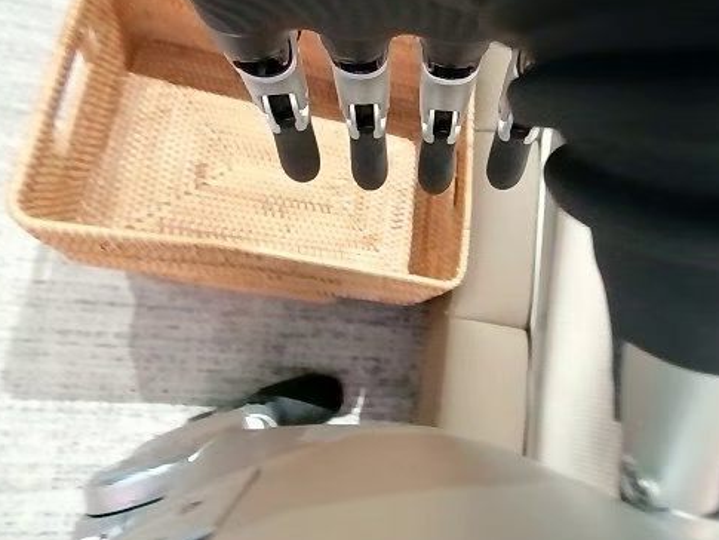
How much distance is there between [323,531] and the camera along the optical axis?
101mm

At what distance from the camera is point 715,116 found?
46 millimetres

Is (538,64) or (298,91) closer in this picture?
(538,64)

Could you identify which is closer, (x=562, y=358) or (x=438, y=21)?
(x=438, y=21)

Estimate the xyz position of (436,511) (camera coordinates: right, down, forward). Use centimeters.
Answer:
(1.7, 5.3, 9.9)

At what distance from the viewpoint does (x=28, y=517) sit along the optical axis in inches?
20.17

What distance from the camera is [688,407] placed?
66 millimetres

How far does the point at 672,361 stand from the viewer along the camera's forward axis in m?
0.065

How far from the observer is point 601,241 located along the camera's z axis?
6.5cm

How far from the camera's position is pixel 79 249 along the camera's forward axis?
434 millimetres

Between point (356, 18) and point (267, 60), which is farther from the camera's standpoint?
point (267, 60)

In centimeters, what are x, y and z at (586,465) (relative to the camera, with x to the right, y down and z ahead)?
(17.3, 15.0, 34.0)

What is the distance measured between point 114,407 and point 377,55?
1.840 ft

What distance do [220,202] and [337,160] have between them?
0.144 metres

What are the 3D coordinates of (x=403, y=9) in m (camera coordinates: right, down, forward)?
(0.008, -0.045, 0.081)

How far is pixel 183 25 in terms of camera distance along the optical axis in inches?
20.57

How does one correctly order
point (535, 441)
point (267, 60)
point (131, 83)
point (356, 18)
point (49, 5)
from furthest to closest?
1. point (49, 5)
2. point (131, 83)
3. point (535, 441)
4. point (267, 60)
5. point (356, 18)

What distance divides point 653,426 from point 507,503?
3.9 cm

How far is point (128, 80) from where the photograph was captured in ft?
1.753

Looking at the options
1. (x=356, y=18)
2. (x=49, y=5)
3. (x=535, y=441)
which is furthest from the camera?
(x=49, y=5)

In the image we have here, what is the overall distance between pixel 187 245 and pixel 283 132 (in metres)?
0.275

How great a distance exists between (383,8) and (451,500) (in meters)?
0.102

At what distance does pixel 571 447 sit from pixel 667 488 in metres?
0.323
